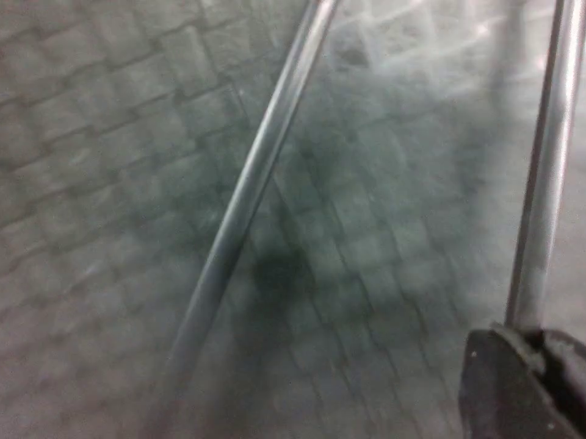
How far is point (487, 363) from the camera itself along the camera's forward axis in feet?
0.314

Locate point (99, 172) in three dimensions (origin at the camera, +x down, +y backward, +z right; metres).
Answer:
(-0.010, -0.123, -0.042)

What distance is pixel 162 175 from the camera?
0.404 ft

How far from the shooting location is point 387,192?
124mm

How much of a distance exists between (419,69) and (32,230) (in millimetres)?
92

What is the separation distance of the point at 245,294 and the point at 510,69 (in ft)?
0.253

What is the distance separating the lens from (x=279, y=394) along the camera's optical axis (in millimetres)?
140

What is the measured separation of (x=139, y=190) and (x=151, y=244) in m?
0.013

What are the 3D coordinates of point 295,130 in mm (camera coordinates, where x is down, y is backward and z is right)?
(-19, -120, 1)

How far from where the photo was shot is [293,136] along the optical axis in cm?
12.0

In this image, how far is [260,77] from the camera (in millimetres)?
117

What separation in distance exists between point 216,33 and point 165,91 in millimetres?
16

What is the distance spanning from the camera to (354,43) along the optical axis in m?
0.115

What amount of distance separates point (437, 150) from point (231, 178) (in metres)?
0.046

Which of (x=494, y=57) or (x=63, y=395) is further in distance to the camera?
(x=63, y=395)

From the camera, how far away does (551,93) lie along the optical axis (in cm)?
11.5

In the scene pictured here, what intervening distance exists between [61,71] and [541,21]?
9.9 centimetres

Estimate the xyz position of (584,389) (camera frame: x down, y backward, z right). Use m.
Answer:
(0.027, -0.088, 0.047)

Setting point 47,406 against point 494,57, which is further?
point 47,406

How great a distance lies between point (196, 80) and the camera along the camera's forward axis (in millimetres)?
117
